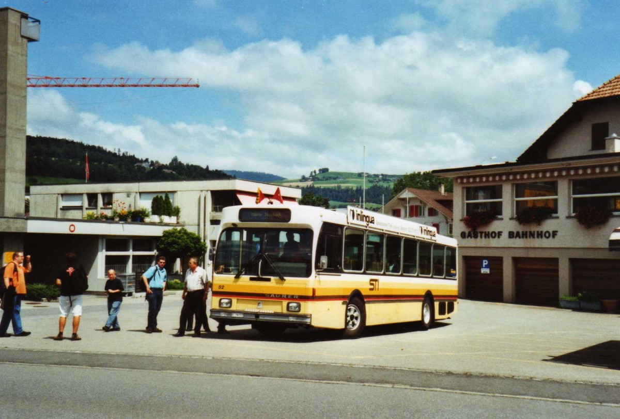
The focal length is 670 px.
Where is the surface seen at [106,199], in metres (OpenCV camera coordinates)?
(-18.71, -0.92, 61.41)

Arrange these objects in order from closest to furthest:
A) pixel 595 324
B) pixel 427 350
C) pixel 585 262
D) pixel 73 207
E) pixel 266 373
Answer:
pixel 266 373 → pixel 427 350 → pixel 595 324 → pixel 585 262 → pixel 73 207

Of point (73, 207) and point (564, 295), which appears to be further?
point (73, 207)

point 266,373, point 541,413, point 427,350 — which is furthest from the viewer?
point 427,350

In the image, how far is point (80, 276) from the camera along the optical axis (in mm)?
14055

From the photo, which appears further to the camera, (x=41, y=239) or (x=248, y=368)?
(x=41, y=239)

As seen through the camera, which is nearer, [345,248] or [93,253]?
[345,248]

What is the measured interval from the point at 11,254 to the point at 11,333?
1419 cm

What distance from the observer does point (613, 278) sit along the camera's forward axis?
30609 mm

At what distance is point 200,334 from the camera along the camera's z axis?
1598 centimetres

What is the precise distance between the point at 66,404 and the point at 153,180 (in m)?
55.1

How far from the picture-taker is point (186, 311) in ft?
50.6

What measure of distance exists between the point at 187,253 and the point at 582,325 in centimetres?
2847

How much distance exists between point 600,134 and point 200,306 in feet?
91.6

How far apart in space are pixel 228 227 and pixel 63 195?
53.1 metres

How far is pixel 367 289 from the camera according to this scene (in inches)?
628

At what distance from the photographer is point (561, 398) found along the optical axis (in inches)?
342

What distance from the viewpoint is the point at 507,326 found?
21.5 metres

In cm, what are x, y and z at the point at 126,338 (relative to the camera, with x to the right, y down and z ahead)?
(-405, 285, 1474)

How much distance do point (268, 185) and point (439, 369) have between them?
5627 cm

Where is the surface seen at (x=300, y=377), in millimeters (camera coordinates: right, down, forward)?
(-131, 2441, 9680)

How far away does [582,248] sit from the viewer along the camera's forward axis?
3150 cm

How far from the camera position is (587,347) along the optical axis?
15.9m
